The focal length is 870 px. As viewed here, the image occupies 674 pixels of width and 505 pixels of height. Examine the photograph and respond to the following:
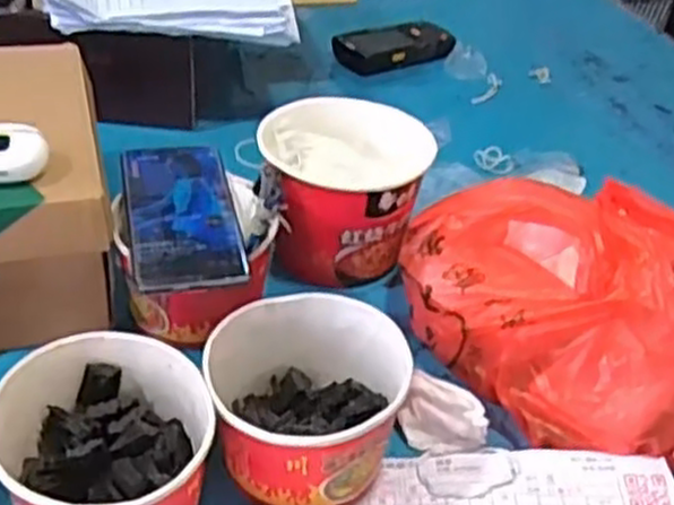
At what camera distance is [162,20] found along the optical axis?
2.558 ft

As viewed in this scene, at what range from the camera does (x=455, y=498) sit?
51.5 centimetres

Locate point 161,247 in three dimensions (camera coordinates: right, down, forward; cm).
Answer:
(-11.2, -0.3, 55.5)

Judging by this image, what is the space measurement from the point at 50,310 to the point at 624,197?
0.402 meters

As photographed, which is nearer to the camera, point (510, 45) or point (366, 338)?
point (366, 338)

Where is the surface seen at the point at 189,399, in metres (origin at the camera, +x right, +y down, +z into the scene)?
(-0.085, 0.085, 0.500)

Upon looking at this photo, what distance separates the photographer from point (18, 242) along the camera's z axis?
1.795 ft

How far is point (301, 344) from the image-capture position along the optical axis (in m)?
0.561

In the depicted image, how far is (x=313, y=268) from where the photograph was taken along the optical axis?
0.674 m

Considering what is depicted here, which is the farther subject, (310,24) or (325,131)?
(310,24)

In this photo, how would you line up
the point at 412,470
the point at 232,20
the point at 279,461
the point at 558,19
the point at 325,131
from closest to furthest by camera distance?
1. the point at 279,461
2. the point at 412,470
3. the point at 325,131
4. the point at 232,20
5. the point at 558,19

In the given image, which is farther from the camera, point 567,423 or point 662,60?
point 662,60

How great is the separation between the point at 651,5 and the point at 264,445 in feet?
4.346

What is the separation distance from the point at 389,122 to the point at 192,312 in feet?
0.735

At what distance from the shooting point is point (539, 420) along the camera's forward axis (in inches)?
21.57

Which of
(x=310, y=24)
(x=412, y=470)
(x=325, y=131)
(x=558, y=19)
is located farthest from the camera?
(x=558, y=19)

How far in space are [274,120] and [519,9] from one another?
65.4cm

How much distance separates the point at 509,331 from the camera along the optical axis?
0.554m

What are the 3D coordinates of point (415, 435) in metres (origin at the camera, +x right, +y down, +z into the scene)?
(0.051, 0.118, 0.556)

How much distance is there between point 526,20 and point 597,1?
0.517 ft

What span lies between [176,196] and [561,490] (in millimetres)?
317

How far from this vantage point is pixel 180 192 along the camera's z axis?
0.607 meters

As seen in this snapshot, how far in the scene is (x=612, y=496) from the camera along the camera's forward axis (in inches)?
20.22
